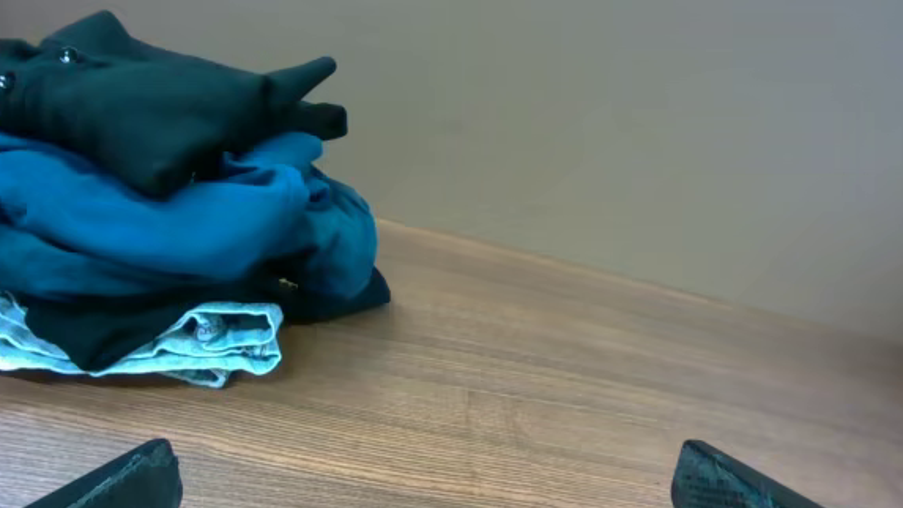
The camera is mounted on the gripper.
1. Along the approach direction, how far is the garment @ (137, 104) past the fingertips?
21.9 cm
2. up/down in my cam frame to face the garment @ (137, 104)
Up
